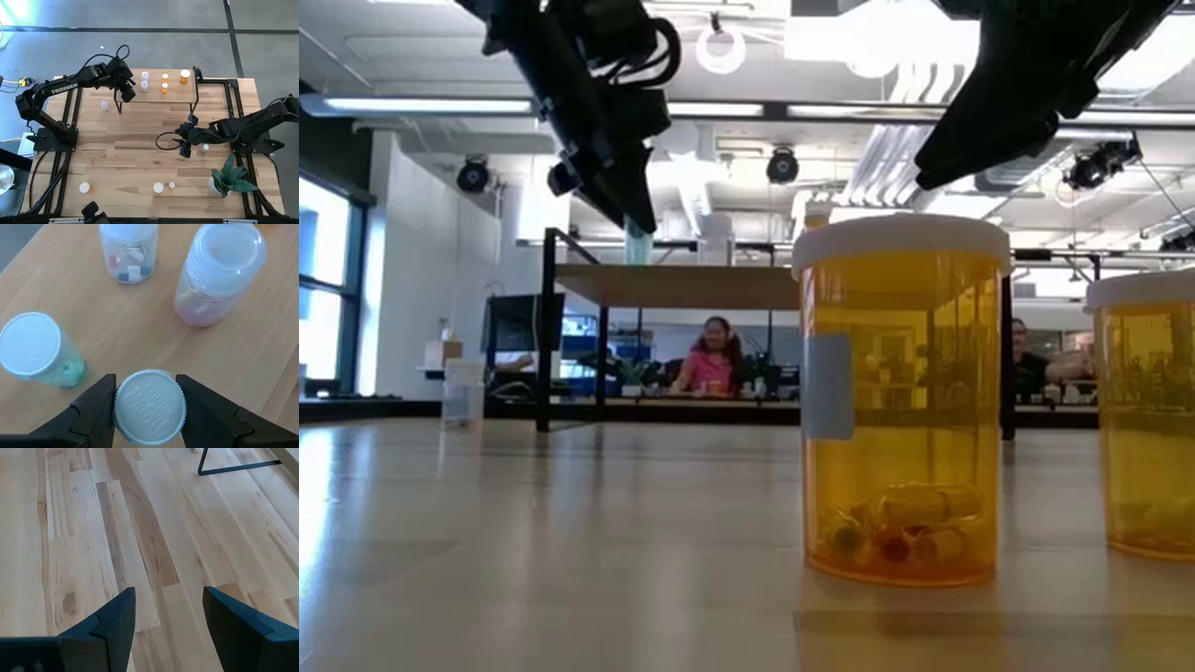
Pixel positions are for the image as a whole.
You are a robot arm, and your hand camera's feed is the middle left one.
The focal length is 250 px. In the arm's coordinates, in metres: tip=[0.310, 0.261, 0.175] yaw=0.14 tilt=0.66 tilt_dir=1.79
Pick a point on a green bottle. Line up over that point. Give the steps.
Green bottle: pixel (37, 353)
Going straight down, the gripper lands at: (150, 386)
Error right in the image ≈ -0.045 m
Error up in the image ≈ 0.011 m
Image right, in the arm's axes = (cos(yaw), sin(yaw)) = (cos(0.14), sin(0.14)) = (0.990, 0.140)
Image up, in the arm's axes = (-sin(yaw), cos(yaw)) = (-0.140, 0.990)
Move = error right × image right + error up × image up = -0.045 × (0.990, 0.140) + 0.011 × (-0.140, 0.990) = (-0.046, 0.005) m
Goal = tip + move = (0.310, 0.261) + (-0.046, 0.005) = (0.264, 0.266) m
Length of the move = √((-0.046)² + 0.005²) = 0.046 m
Lined up before moving (within 0.02 m)? 0.046 ≥ 0.02, so no
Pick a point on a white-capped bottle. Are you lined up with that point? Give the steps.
White-capped bottle: pixel (148, 407)
Going straight down, the gripper lands at: (150, 386)
Error right in the image ≈ -0.001 m
Error up in the image ≈ -0.009 m
Image right, in the arm's axes = (cos(yaw), sin(yaw)) = (cos(0.14), sin(0.14)) = (0.990, 0.140)
Image up, in the arm's axes = (-sin(yaw), cos(yaw)) = (-0.140, 0.990)
Move = error right × image right + error up × image up = -0.001 × (0.990, 0.140) + (-0.009) × (-0.140, 0.990) = (0.000, -0.009) m
Goal = tip + move = (0.310, 0.261) + (0.000, -0.009) = (0.310, 0.252) m
Length of the move = √(0.000² + (-0.009)²) = 0.009 m
Lined up (within 0.02 m)? 0.009 < 0.02, so yes
